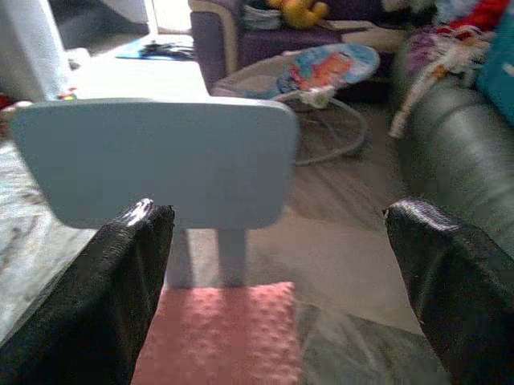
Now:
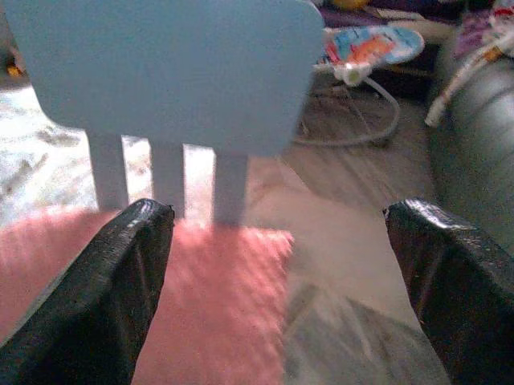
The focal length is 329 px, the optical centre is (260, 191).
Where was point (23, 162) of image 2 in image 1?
[14, 230]
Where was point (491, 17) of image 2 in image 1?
[433, 34]
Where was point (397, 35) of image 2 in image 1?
[353, 52]
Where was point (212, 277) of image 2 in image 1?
[232, 344]
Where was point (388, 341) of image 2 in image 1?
[388, 348]
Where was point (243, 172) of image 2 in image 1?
[243, 241]
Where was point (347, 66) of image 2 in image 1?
[312, 90]
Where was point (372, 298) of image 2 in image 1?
[368, 309]
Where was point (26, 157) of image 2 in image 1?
[16, 225]
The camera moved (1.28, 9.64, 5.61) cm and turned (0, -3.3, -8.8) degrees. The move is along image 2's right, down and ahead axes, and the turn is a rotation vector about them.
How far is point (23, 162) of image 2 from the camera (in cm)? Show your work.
Same point in image 1: (14, 230)
Lens distortion: small
With the camera's turn undone = (14, 230) rotated by (0, 3.3, 8.8) degrees = (39, 193)
Disparity in y = 193 - 162 = 31 px
Pixels from centre = 193 - 191 = 2 px
Depth = (focal length * move down - pixels from centre * move ahead) / disparity = (329 * 9.64 - 2 * 5.61) / 31 = (3171.56 - 11.22) / 31 = 3160.34 / 31 = 101.9 cm
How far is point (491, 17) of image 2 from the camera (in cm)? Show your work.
Same point in image 1: (433, 34)
Lens distortion: small
With the camera's turn undone = (433, 34) rotated by (0, 3.3, 8.8) degrees = (481, 59)
Disparity in y = 59 - 17 = 42 px
Pixels from centre = 59 - 191 = -132 px
Depth = (focal length * move down - pixels from centre * move ahead) / disparity = (329 * 9.64 - (-132) * 5.61) / 42 = (3171.56 - (-740.52)) / 42 = 3912.08 / 42 = 93.1 cm
